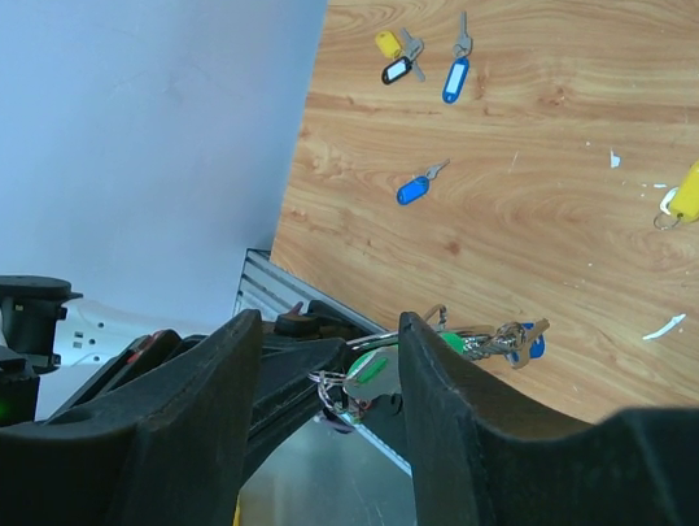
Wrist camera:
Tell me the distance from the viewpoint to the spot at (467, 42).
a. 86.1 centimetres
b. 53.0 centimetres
b

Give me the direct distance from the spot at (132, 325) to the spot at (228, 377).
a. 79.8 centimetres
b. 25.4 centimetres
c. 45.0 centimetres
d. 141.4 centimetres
c

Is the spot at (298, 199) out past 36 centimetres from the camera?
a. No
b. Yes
b

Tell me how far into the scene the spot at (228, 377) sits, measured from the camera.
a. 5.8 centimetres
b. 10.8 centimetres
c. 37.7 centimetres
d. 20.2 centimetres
b

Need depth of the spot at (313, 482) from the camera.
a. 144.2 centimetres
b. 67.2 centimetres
b

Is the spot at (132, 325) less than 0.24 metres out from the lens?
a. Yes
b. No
b

